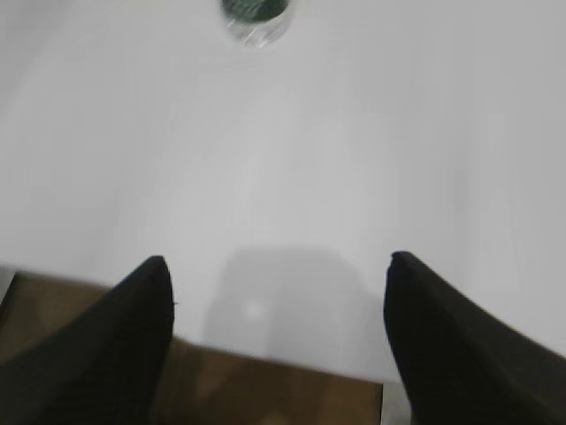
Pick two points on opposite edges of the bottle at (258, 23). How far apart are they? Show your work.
Real size ~ 5.0 cm
Edges: (226, 23), (288, 23)
Size in the image = 288 - 226 = 62 px
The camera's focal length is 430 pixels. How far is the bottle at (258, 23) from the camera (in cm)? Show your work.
Depth = focal length * real size / size in the image = 430 * 5.0 / 62 = 34.7 cm
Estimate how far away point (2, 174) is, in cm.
31.0
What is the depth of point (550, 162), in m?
0.294
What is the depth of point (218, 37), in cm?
35.1
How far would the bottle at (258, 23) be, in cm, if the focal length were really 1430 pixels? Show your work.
Depth = focal length * real size / size in the image = 1430 * 5.0 / 62 = 115.3 cm
